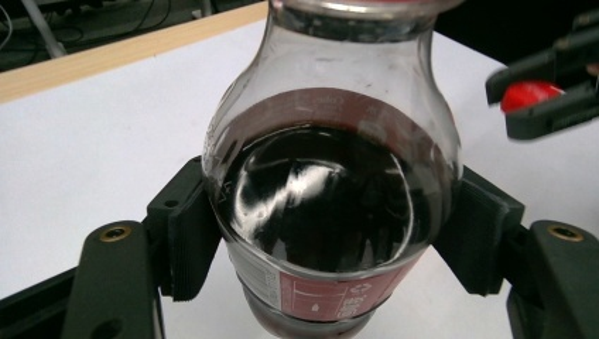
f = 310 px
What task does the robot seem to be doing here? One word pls Uncapping
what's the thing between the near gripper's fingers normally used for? Holding drinks
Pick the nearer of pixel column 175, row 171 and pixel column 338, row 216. Pixel column 338, row 216
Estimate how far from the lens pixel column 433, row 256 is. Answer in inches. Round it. 10 inches
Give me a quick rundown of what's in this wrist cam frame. A clear plastic bottle partly filled with dark liquid sits between two black gripper fingers over a white surface with a wood-coloured edge. At the right, another black gripper is holding a small red object. Some cables are visible in the dark background at the top left.
